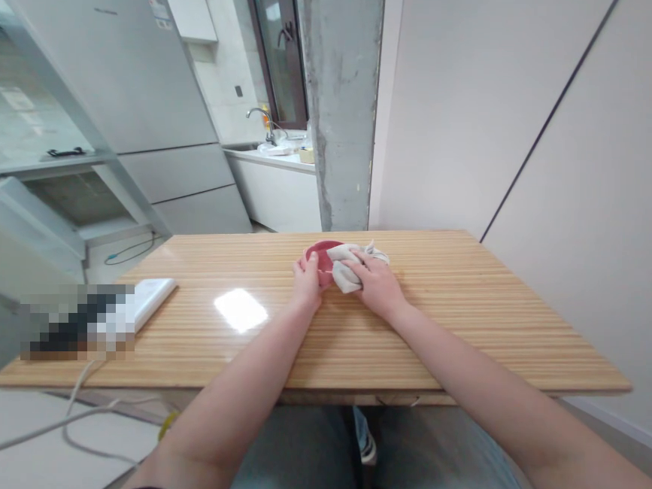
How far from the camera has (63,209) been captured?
181.9cm

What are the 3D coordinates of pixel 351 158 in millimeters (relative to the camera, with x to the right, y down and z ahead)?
(84, -367, 732)

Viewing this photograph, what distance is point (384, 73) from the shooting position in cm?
55.1

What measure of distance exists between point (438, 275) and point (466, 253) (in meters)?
0.131

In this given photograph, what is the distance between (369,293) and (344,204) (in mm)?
605

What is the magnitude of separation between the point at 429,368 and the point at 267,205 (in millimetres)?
1641

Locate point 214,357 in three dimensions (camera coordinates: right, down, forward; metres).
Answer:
(-0.170, 0.227, 0.372)

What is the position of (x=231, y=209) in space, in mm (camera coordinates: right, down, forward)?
(-678, -331, 1665)

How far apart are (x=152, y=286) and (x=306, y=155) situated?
0.909 m

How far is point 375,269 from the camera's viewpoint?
0.386 m

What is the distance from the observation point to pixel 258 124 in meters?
1.964

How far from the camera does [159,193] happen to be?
1358mm

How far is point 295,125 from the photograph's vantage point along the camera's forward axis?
6.294 ft

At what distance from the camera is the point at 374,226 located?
3.018 feet

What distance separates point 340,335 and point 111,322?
468mm

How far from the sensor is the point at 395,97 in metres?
0.575

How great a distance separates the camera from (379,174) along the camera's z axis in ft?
2.473
